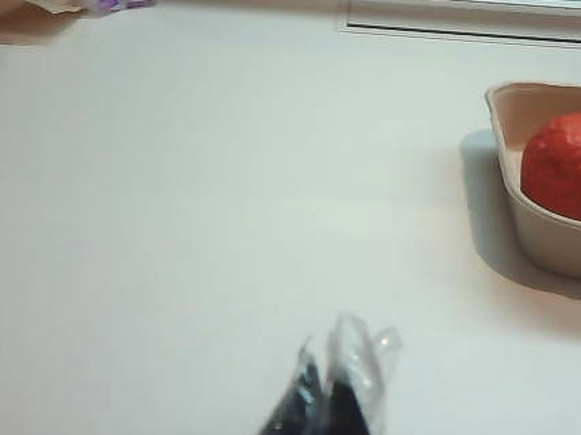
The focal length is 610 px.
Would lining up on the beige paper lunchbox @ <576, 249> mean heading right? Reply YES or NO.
YES
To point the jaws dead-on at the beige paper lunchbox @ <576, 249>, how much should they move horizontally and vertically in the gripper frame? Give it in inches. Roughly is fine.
right by 4, down by 5
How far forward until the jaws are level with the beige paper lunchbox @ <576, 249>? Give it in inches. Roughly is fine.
8
